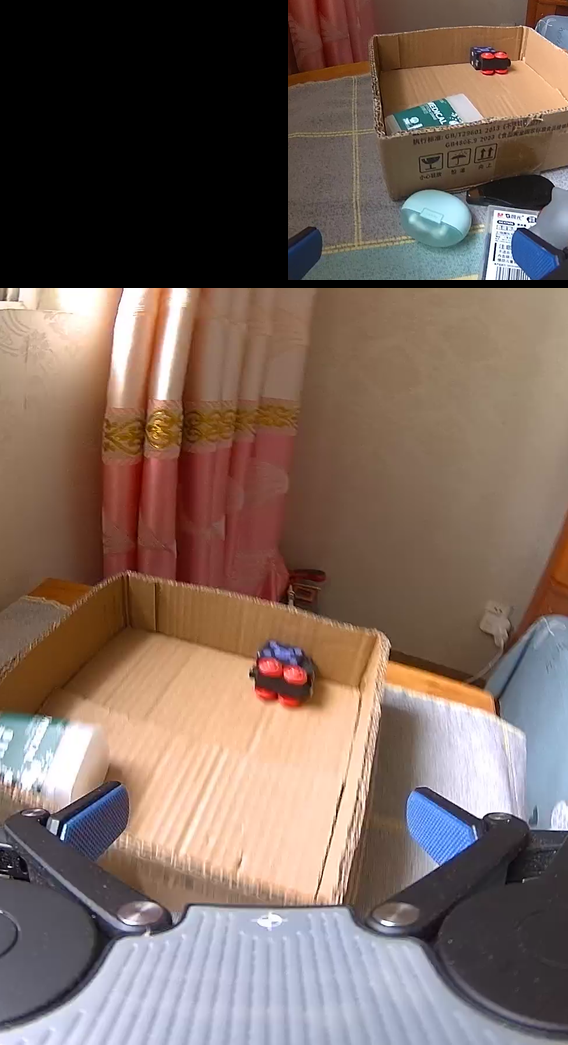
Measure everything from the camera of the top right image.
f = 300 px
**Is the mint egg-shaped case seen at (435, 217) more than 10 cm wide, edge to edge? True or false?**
False.

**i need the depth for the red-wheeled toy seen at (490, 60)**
Estimated at 41.1 cm.

